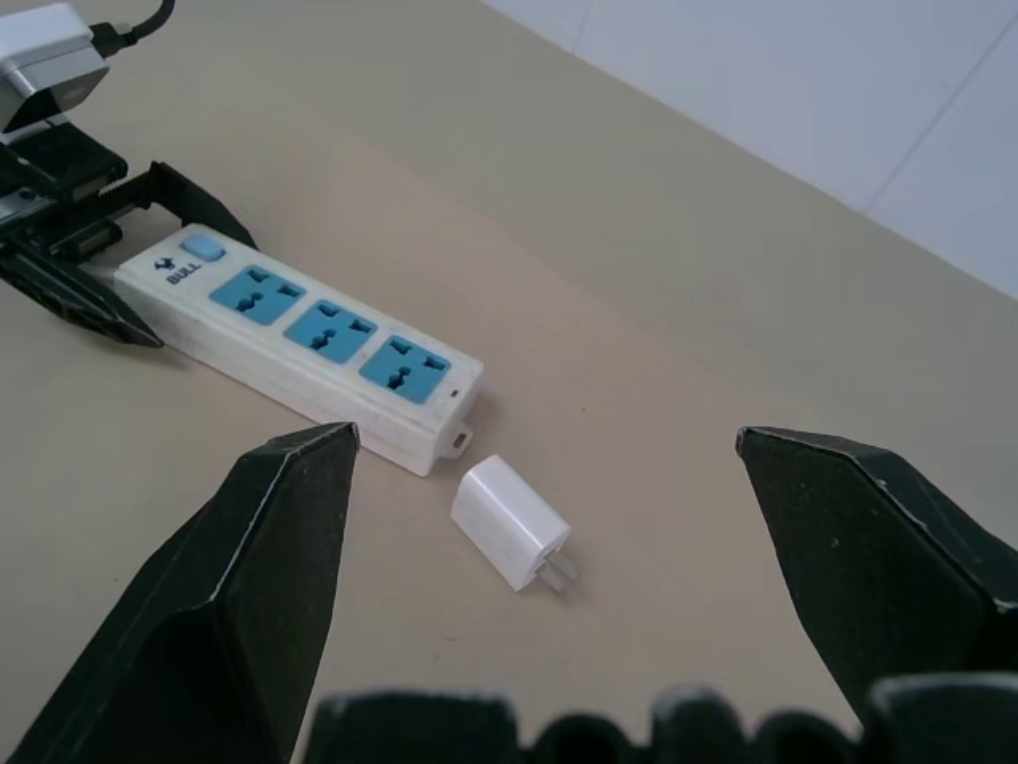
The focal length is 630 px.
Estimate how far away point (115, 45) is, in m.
0.280
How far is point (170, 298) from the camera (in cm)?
28.3
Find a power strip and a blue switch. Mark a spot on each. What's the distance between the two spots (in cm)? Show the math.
Power strip: at (225, 303), depth: about 28.9 cm
Blue switch: at (199, 245), depth: about 30.7 cm
Gap across the image: about 3.7 cm
Depth gap = 30.7 - 28.9 = 1.8 cm
Total distance = sqrt(gap across the image^2 + depth gap^2) = sqrt(3.7^2 + 1.8^2) = 4.1 cm
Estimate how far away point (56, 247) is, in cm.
27.6
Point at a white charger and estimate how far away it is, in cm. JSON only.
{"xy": [514, 526], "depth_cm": 25.5}
